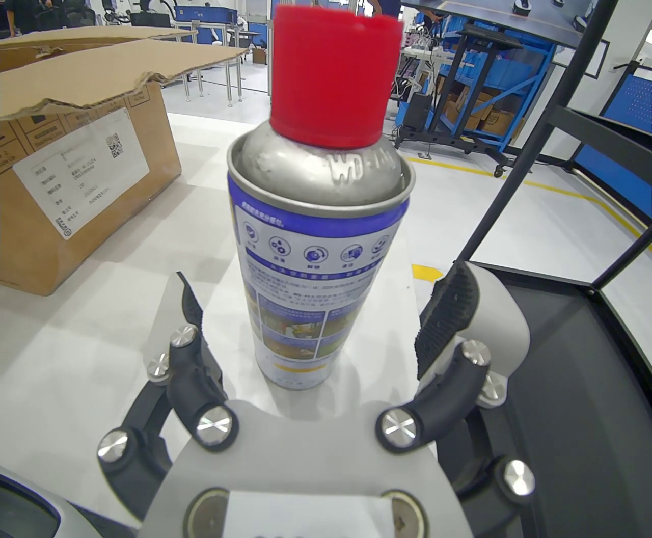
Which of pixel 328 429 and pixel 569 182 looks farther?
pixel 569 182

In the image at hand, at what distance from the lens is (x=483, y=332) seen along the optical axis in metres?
0.074

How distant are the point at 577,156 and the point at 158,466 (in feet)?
12.962

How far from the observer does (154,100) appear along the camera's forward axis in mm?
272

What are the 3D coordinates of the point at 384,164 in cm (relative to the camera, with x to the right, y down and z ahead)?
(1.8, -2.7, 7.1)

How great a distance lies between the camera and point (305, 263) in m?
0.075

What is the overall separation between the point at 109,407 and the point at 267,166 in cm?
19.8

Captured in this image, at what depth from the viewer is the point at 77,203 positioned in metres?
0.207

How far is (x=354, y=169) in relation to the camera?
0.066 m

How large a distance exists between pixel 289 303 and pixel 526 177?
2.970 metres

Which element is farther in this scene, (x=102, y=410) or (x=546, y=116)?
(x=546, y=116)

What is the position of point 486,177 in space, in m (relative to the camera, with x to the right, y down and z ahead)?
(1.443, -0.711, 2.085)

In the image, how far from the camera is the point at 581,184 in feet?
7.457

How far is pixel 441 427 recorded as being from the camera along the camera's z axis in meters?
0.059

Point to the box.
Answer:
(76, 179)

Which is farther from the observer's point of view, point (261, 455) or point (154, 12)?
point (154, 12)

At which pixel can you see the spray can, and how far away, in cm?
[319,230], 6.6 cm

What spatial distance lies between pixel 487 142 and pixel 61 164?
3.217 meters

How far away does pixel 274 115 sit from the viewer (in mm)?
67
